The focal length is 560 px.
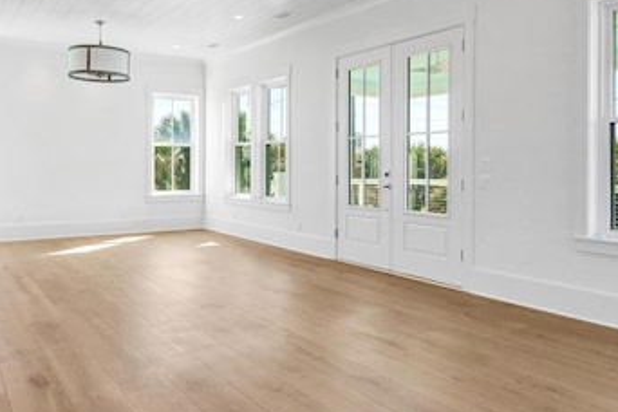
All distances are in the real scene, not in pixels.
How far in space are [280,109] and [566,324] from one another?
4795 mm

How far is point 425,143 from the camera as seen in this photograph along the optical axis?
17.5 ft

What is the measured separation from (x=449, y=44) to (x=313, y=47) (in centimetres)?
217

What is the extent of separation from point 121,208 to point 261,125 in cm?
262

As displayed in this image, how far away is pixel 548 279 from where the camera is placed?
168 inches

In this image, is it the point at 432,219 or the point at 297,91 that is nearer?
the point at 432,219

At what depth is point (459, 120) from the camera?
16.1 feet

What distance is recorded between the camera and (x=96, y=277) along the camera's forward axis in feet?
17.3

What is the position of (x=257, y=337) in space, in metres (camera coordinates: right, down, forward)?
(-0.33, 0.83, 3.54)

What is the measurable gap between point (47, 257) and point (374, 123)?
4069 millimetres

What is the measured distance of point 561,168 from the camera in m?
4.16

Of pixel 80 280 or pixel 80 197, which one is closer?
pixel 80 280

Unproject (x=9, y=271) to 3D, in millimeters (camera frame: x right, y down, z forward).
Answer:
(-3031, 662, 5525)

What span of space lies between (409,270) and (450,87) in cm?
179

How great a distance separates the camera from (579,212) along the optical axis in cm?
402

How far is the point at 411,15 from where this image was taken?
5.37 m

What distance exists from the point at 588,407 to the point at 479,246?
7.43 feet

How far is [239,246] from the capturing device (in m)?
7.44

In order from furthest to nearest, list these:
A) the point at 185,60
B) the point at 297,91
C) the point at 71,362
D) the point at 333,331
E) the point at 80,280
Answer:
the point at 185,60
the point at 297,91
the point at 80,280
the point at 333,331
the point at 71,362

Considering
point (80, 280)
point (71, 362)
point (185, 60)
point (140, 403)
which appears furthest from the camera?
point (185, 60)

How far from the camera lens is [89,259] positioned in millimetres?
6306

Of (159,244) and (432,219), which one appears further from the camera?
(159,244)

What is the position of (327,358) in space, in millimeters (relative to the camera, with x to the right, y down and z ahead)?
(102, 855, 3167)
